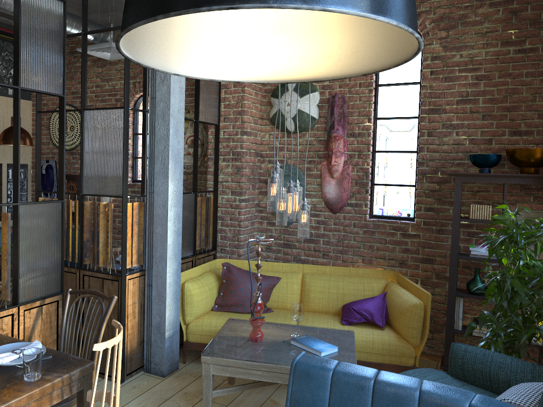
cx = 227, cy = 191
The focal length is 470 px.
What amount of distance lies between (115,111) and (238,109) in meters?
1.45

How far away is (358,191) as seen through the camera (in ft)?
14.4

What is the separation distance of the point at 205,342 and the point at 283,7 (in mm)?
3624

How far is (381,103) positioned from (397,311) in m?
1.92

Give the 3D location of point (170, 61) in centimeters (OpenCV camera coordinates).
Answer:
(-12, -28, 101)

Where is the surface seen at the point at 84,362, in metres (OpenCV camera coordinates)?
(-0.67, 0.81, 2.20)

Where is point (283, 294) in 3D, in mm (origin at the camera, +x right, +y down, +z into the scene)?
(521, 945, 4264)

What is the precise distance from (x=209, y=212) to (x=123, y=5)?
92.5 inches

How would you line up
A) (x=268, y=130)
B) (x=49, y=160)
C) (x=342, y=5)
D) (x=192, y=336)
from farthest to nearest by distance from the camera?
(x=49, y=160) → (x=268, y=130) → (x=192, y=336) → (x=342, y=5)

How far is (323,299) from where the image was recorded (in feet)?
13.7

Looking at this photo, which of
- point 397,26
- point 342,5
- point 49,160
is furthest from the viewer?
point 49,160

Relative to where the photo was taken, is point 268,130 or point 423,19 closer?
point 423,19

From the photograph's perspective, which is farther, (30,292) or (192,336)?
(192,336)

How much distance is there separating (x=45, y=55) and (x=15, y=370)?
1.79 metres

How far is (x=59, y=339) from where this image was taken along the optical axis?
9.85ft

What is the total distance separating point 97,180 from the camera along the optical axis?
361cm

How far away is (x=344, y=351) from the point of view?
298 cm

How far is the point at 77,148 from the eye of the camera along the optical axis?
20.1 ft

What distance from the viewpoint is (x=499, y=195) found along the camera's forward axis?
3.85 meters

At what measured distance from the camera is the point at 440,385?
1.84 metres

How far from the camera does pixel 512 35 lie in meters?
3.77

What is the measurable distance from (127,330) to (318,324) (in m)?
1.54

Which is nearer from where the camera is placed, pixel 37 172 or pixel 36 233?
pixel 36 233
